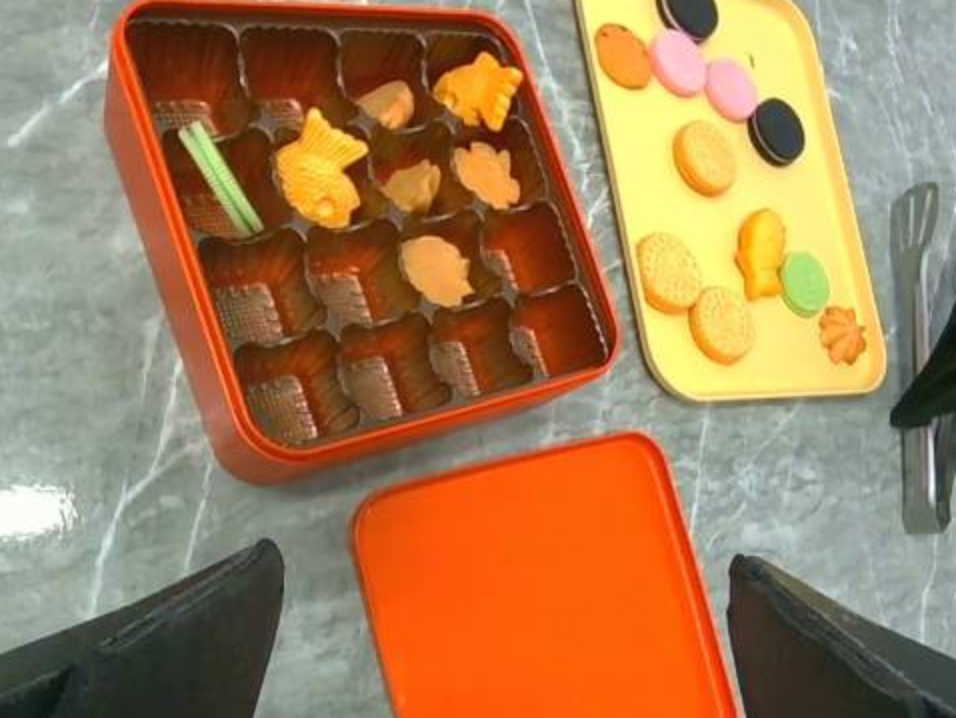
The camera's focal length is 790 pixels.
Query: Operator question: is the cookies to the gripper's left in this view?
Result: no
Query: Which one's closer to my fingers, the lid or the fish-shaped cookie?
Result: the lid
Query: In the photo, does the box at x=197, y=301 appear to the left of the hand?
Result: yes
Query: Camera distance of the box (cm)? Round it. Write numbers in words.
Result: twenty-nine centimetres
